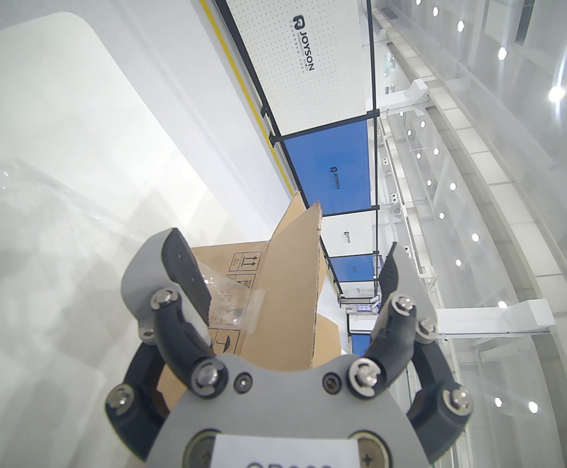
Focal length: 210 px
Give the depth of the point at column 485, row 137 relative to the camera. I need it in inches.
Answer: Measured from the camera, the point at column 485, row 137 is 278 inches away.
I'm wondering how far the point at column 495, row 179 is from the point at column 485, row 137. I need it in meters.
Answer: distance from the point at column 485, row 137 to the point at column 495, row 179 is roughly 1.66 meters
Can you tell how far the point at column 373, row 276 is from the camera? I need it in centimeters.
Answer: From the lens, the point at column 373, row 276 is about 512 centimeters away.
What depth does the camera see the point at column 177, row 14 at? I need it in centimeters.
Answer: The point at column 177, row 14 sits 116 centimeters from the camera.
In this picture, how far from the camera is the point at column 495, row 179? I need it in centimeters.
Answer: The z-distance from the camera to the point at column 495, row 179 is 668 centimeters.
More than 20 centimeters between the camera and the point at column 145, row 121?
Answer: yes
